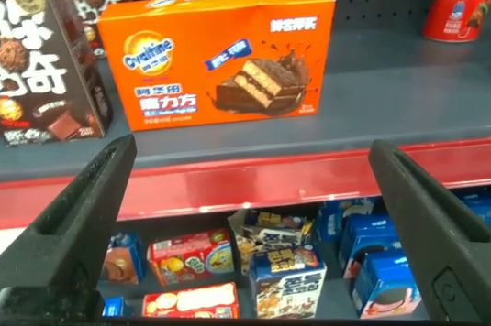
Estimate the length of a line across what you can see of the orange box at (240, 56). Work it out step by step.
Real size: about 17.3 cm
Edges: (111, 68), (327, 48)
Size in the image = sqrt((327 - 111)^2 + (68 - 48)^2) = 217 px
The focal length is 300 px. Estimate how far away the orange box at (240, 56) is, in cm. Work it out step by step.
Depth = focal length * real size / size in the image = 300 * 17.3 / 217 = 23.9 cm
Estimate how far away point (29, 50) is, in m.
0.221
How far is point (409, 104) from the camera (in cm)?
28.5
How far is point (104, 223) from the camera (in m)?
0.094
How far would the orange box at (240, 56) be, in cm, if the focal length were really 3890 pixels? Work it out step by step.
Depth = focal length * real size / size in the image = 3890 * 17.3 / 217 = 310.1 cm
